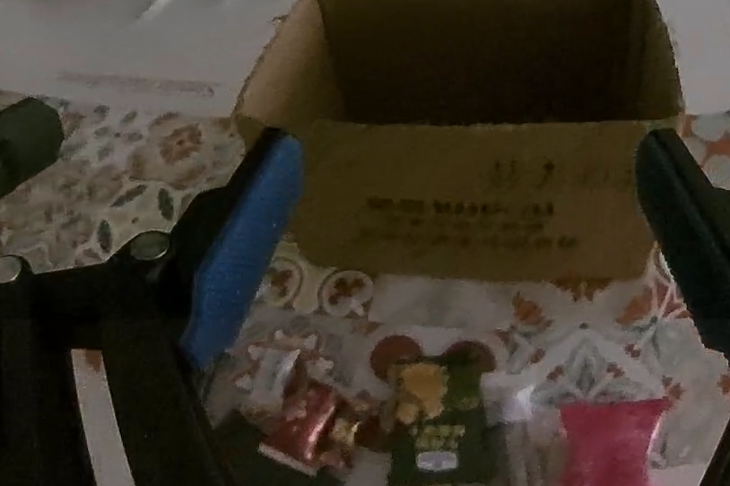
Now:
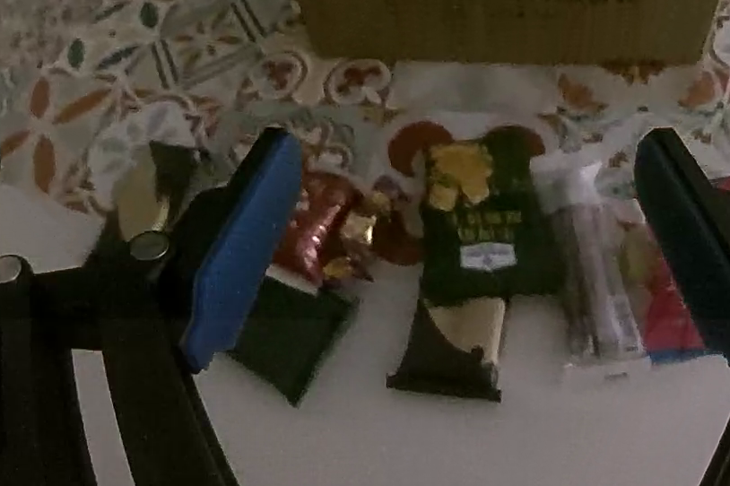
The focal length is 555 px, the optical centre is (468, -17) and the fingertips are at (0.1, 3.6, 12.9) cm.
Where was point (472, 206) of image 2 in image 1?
[428, 420]
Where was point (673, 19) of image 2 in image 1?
[613, 255]
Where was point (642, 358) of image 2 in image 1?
out of view
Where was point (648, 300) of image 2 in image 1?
out of view
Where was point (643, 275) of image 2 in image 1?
[559, 474]
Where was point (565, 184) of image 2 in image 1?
[504, 403]
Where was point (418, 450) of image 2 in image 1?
out of view
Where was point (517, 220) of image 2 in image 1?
[462, 433]
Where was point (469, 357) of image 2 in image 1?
out of view
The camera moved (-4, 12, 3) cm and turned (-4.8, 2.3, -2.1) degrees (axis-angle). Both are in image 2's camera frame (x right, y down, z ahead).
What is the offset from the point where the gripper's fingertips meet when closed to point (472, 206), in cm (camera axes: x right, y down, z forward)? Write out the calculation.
Match in image 1: (428, 420)
Lens distortion: too large to triangulate
Depth: about 21.3 cm
Right of the camera: about 0.2 cm
Down from the camera: about 9.1 cm
From the fingertips = (right, down, depth) - fingertips = (0.2, 9.1, 21.3) - (0.1, 3.6, 12.9) = (0.1, 5.5, 8.4) cm
Would the fingertips close on that exact spot? no
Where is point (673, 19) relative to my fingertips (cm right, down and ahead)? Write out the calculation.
Match in image 1: (613, 255)
Lens distortion: too large to triangulate
Depth: about 27.9 cm
Right of the camera: about 10.9 cm
Down from the camera: about 1.9 cm
From the fingertips = (right, down, depth) - fingertips = (10.9, 1.9, 27.9) - (0.1, 3.6, 12.9) = (10.8, -1.7, 15.0) cm
Would the fingertips close on that exact spot? no
